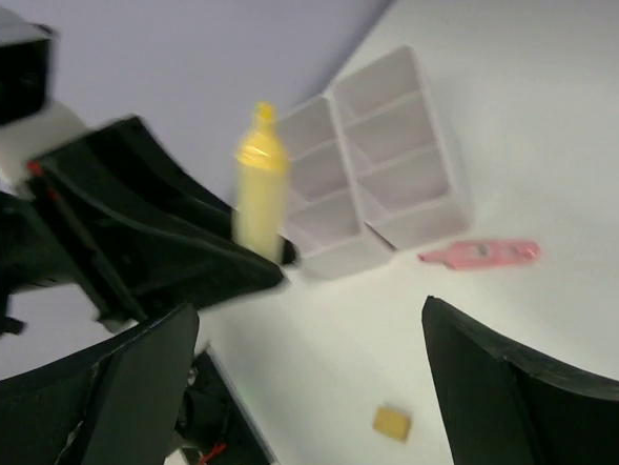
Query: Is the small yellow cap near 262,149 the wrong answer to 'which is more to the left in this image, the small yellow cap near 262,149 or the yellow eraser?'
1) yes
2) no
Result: 2
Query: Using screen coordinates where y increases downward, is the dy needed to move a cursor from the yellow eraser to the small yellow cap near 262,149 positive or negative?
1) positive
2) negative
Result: 2
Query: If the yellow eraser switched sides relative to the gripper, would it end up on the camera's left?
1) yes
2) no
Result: 1
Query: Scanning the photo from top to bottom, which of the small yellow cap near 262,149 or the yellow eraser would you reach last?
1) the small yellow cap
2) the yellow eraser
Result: 2
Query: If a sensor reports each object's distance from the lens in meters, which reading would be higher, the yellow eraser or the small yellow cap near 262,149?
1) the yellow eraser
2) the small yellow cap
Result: 1
